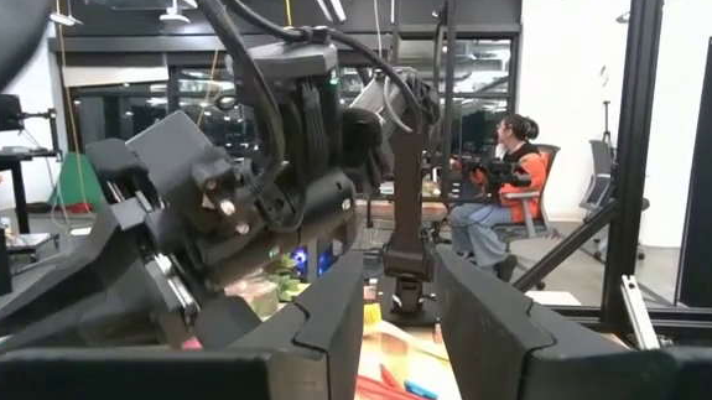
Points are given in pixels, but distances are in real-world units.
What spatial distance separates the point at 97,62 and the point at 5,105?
1.605 m

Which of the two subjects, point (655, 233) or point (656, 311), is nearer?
point (656, 311)

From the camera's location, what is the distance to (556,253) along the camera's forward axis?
67.5 centimetres

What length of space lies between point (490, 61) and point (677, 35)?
170.5 centimetres

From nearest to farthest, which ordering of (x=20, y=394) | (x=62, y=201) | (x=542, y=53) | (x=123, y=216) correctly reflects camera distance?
(x=20, y=394) → (x=123, y=216) → (x=542, y=53) → (x=62, y=201)

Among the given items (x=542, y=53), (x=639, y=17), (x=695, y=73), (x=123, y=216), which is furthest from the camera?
(x=542, y=53)

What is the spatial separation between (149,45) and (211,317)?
551.6 cm

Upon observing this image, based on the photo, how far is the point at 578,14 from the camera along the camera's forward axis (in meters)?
3.841

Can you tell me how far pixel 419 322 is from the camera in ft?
2.283

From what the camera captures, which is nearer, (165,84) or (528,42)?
(528,42)

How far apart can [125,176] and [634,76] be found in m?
0.708

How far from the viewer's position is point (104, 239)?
0.227m

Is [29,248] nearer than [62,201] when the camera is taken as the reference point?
Yes

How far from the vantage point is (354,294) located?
3.25 inches

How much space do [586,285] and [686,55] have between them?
2.176 m

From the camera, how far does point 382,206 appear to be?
2005 millimetres

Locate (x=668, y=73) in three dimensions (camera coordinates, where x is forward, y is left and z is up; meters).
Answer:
(3.365, -2.698, 1.092)

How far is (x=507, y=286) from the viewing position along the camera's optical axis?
0.078m

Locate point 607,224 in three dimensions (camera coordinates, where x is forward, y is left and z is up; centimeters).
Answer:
(66.2, -42.5, -4.2)

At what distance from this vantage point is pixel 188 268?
22.5 centimetres

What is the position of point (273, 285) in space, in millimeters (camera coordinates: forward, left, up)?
(394, 81, -84)

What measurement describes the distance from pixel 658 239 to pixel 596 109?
1.326 m

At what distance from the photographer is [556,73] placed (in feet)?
13.169
